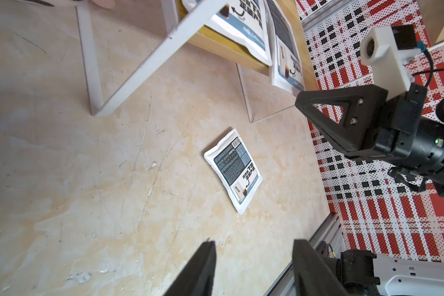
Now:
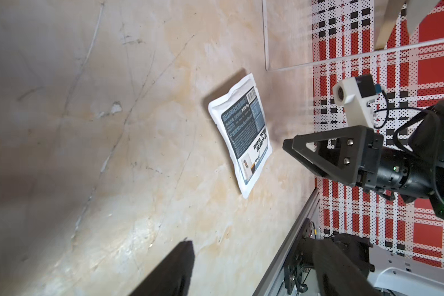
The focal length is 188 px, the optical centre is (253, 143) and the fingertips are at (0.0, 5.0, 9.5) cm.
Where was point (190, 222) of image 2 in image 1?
[199, 227]
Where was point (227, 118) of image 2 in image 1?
[218, 160]
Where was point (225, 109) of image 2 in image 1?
[216, 154]
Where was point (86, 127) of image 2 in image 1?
[142, 175]
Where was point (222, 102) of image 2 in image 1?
[214, 151]
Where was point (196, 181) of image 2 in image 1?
[200, 201]
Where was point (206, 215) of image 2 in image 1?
[209, 224]
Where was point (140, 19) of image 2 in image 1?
[163, 120]
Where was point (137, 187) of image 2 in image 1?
[165, 203]
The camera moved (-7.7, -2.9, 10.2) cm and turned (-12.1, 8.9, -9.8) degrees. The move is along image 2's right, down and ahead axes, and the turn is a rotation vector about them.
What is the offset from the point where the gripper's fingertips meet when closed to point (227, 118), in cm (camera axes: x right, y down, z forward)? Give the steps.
In image 1: (218, 160)
Lens distortion: small
With the camera's turn undone = (218, 160) rotated by (12.1, -8.9, 9.8) degrees = (187, 111)
Shift in x = 187 − 227 = -40 px
Pixels from centre = 187 − 253 = -66 px
Depth = (focal length × move right − pixels from centre × move ahead) ÷ shift = (188 × (-7.7) − (-66) × 10.2) ÷ (-40) = (-1447.6 − (-673.2)) ÷ (-40) = -774.4 ÷ (-40) = 19.4 cm
Right of the camera ≈ -2.7 cm
Down from the camera ≈ -2.4 cm
Offset = (right, down, depth) − fingertips = (-2.7, -2.4, 19.4) − (0.0, 5.0, 9.5) = (-2.7, -7.4, 9.9) cm
Would closing now pinch that exact spot? no
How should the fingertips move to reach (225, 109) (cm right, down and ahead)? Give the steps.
In image 1: (216, 154)
Lens distortion: small
With the camera's turn undone = (216, 154) rotated by (12.1, -8.9, 9.8) degrees = (186, 104)
Shift in x = 186 − 225 = -39 px
Pixels from centre = 186 − 253 = -67 px
Depth = (focal length × move right − pixels from centre × move ahead) ÷ shift = (188 × (-7.7) − (-67) × 10.2) ÷ (-39) = (-1447.6 − (-683.4)) ÷ (-39) = -764.2 ÷ (-39) = 19.6 cm
Right of the camera ≈ -2.9 cm
Down from the camera ≈ -3.4 cm
Offset = (right, down, depth) − fingertips = (-2.9, -3.4, 19.6) − (0.0, 5.0, 9.5) = (-2.9, -8.4, 10.1) cm
Would closing now pinch that exact spot? no
